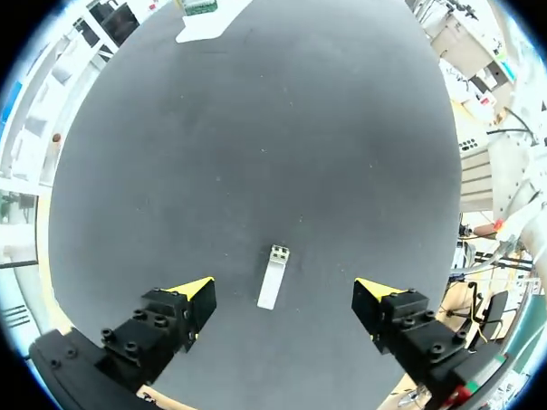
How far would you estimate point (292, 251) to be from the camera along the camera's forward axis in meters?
0.156

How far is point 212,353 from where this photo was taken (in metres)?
0.144

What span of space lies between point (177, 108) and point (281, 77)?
4.72 inches

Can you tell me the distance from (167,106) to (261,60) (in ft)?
0.402

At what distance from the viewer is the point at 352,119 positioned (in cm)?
16.9

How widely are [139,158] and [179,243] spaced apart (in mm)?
107

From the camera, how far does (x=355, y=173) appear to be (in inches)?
6.41

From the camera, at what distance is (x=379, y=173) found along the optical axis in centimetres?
16.3

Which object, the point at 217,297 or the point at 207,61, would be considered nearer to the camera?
the point at 217,297

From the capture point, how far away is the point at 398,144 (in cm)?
16.6

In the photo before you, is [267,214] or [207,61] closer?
[267,214]

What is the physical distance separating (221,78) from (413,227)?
265 millimetres

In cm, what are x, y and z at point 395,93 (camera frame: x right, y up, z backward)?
(15.1, 14.4, -17.4)

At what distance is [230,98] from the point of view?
0.569ft

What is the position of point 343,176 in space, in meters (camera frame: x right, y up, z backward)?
(0.063, 0.026, -0.163)

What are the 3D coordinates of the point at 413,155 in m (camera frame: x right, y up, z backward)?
(0.154, 0.057, -0.165)

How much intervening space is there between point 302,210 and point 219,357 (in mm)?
173

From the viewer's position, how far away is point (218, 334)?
14.7 centimetres

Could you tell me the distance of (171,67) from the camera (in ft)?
0.603

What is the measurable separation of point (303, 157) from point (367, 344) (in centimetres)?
20.3
